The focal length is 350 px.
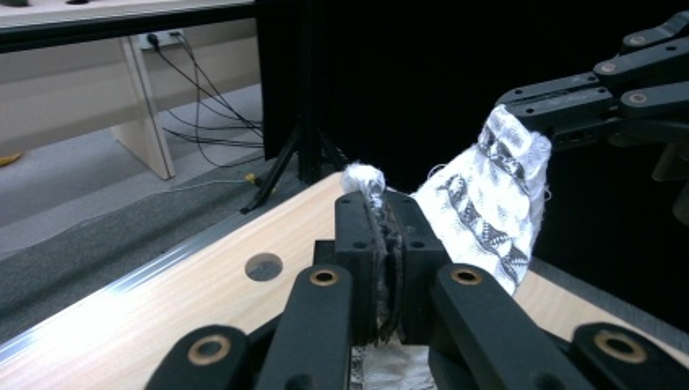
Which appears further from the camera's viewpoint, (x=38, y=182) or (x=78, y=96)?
(x=38, y=182)

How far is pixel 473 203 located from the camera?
0.125 metres

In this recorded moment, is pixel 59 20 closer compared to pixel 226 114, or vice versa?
pixel 59 20

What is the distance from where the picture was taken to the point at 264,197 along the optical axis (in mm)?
1477

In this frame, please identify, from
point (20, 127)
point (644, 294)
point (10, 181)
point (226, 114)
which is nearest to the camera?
point (644, 294)

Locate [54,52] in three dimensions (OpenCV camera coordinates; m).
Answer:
(-0.930, -0.457, 1.122)

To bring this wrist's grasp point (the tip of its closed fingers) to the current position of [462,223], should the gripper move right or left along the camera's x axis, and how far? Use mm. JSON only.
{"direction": "right", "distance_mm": 30}

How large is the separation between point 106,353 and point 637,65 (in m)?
0.480

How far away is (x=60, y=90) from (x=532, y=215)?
4.964 feet

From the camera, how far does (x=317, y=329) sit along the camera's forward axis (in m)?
0.053

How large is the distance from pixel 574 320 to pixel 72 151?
2.160 metres

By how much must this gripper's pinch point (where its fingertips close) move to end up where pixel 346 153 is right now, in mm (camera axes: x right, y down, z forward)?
(0, -182, 1362)

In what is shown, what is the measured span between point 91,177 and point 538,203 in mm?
1922

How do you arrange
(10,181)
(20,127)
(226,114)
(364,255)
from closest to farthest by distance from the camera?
1. (364,255)
2. (20,127)
3. (10,181)
4. (226,114)

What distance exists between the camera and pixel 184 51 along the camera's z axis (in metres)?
1.415

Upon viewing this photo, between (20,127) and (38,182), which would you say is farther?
(38,182)

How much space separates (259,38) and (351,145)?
51.7cm

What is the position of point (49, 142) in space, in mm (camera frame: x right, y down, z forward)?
(-1037, -187, 1229)

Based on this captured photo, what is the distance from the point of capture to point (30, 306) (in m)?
1.082

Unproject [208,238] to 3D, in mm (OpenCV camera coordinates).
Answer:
(-521, 164, 1351)

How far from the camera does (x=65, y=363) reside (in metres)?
0.355

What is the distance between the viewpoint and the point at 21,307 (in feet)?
3.531

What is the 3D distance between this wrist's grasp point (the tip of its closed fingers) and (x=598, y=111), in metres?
0.099

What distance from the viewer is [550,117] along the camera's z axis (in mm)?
137

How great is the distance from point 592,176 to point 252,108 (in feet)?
6.187

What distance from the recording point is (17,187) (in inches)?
59.79

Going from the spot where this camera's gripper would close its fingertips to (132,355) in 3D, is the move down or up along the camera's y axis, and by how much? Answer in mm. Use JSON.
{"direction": "down", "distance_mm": 159}
